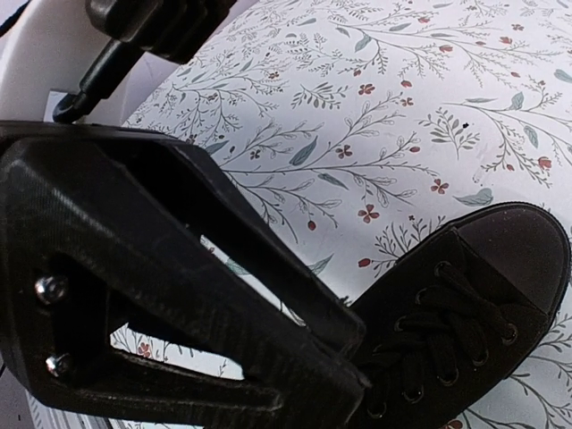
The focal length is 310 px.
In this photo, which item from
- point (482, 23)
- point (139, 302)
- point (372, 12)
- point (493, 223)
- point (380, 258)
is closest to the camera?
point (139, 302)

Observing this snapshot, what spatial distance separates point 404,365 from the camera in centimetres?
10.5

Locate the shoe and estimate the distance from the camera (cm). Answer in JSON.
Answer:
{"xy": [465, 304], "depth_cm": 11.2}

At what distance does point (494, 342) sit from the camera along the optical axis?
3.96 inches

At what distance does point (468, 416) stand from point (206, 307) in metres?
0.164

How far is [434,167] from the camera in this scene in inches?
7.98

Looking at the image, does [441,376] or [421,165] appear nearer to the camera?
[441,376]

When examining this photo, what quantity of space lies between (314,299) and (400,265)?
0.091 m

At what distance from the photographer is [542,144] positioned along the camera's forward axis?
0.171 m

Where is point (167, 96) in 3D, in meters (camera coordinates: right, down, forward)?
(-0.197, -0.192, 0.451)

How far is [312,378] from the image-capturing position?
0.050 metres

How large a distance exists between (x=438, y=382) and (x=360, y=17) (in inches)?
16.45

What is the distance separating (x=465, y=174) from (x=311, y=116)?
151 mm

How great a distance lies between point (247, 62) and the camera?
0.394m

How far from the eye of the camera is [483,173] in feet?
0.603

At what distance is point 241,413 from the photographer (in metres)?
0.052

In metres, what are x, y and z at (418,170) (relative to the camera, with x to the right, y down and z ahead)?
(0.096, -0.031, 0.207)

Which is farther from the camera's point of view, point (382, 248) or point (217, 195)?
point (382, 248)
